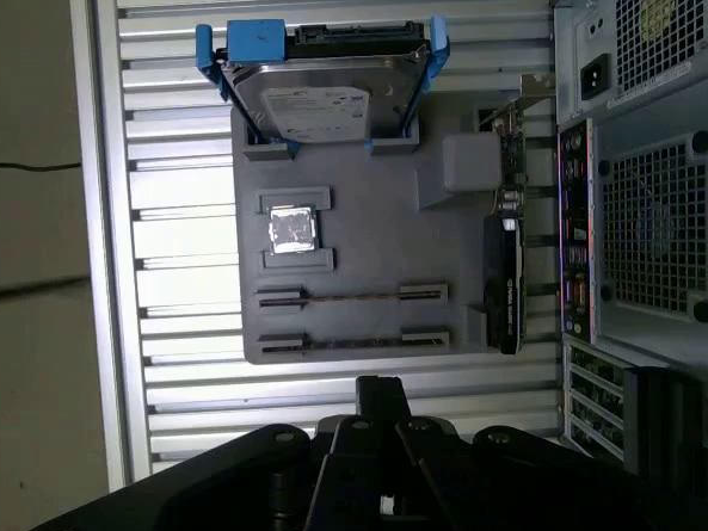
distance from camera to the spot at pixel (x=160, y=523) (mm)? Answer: 78 millimeters
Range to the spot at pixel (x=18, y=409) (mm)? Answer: 1153 millimeters
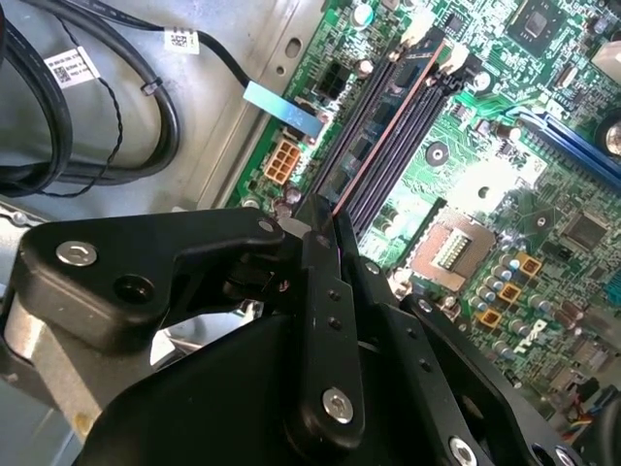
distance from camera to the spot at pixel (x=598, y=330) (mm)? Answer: 235 millimeters
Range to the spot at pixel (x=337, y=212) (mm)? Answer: 154 millimeters
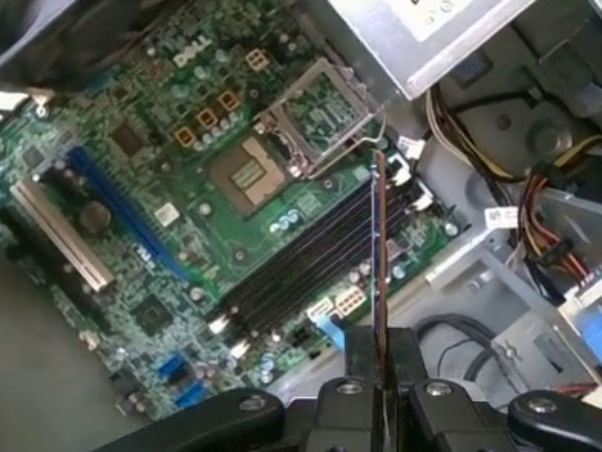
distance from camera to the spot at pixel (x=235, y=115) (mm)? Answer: 381 millimeters
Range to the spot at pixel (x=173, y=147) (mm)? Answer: 396 millimeters
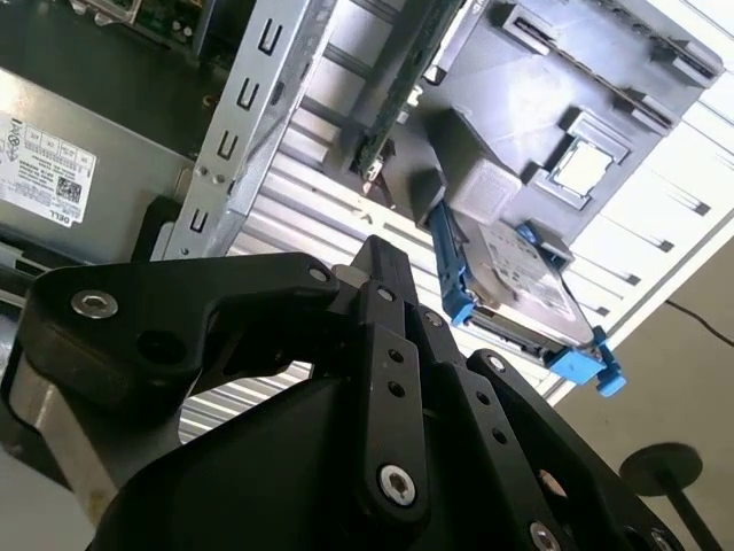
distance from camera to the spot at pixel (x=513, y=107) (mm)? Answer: 328 millimeters
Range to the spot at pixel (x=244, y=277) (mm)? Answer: 95 millimeters
